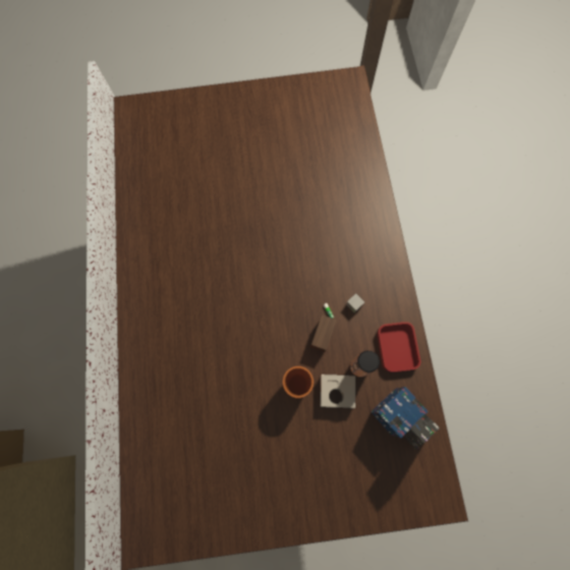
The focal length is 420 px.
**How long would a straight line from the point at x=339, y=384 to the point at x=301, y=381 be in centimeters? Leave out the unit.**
10.2

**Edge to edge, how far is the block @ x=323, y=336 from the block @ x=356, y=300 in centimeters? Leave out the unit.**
6.2

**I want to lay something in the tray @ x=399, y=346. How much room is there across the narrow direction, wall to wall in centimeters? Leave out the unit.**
8.8

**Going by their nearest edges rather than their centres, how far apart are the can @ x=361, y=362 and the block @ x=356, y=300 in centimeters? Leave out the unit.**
12.1

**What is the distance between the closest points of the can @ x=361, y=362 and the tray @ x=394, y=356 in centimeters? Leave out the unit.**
3.3

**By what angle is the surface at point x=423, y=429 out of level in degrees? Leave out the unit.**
13

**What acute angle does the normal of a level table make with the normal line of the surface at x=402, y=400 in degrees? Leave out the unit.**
1

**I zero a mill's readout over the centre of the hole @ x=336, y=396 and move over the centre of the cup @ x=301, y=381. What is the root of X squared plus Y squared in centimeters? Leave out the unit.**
10.2

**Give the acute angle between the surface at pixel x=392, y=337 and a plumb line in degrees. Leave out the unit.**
90

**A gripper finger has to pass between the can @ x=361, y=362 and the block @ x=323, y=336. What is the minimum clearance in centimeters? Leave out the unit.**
7.4

